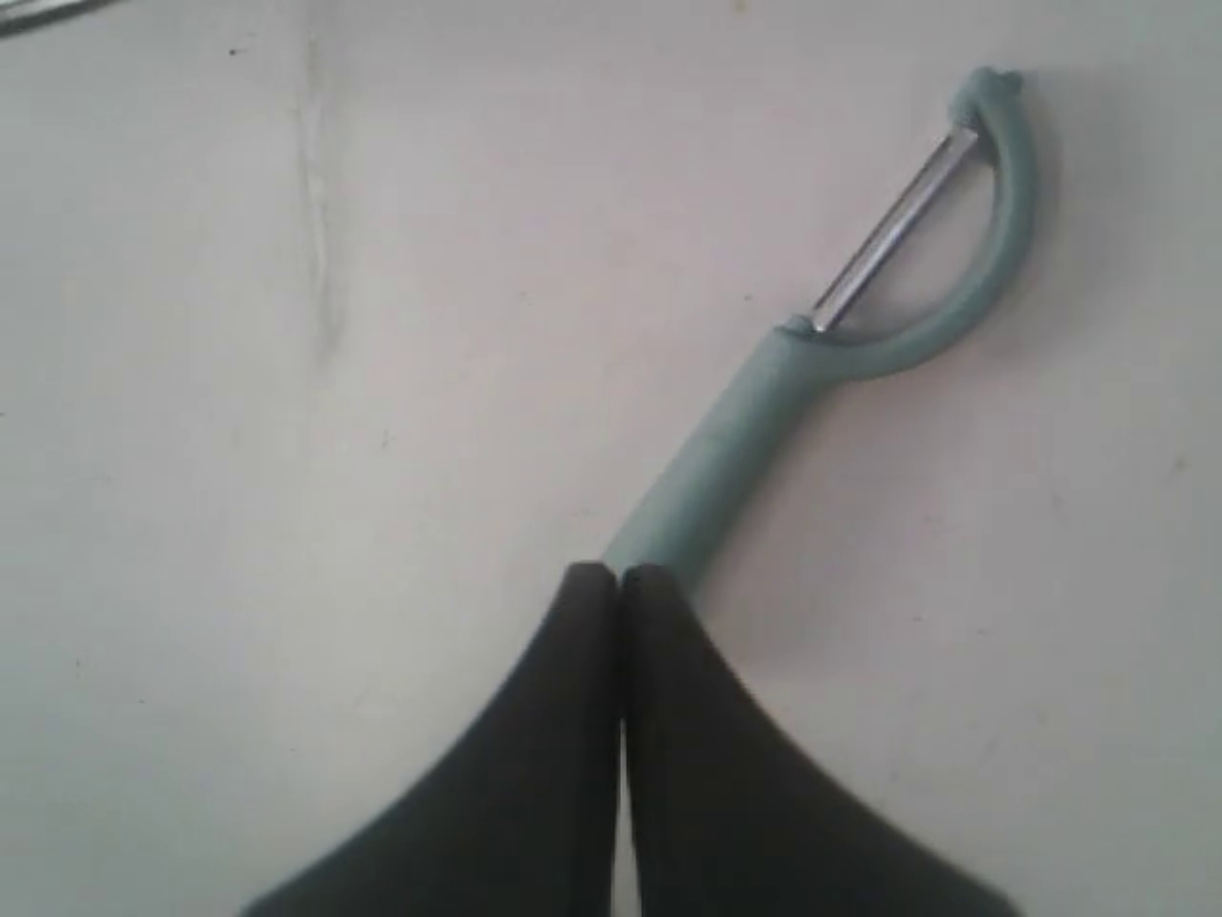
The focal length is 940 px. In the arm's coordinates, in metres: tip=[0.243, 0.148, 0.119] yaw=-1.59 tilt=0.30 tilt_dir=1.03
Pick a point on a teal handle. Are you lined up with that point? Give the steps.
Teal handle: at (676, 526)
Where the gripper would land: (721, 476)
Offset right in the image ≈ -0.010 m
Offset up in the image ≈ -0.013 m
Image right, in the arm's axes = (cos(yaw), sin(yaw)) = (cos(-1.59), sin(-1.59)) = (-0.019, -1.000)
Image up, in the arm's axes = (-sin(yaw), cos(yaw)) = (1.000, -0.019)
Move = offset right · image right + offset up · image up = -0.010 · (-0.019, -1.000) + (-0.013) · (1.000, -0.019) = (-0.013, 0.010) m
Goal = tip + move = (0.243, 0.148) + (-0.013, 0.010) = (0.230, 0.158) m
Length of the move = √((-0.013)² + 0.010²) = 0.016 m
Lined up (within 0.02 m)? 0.016 < 0.02, so yes
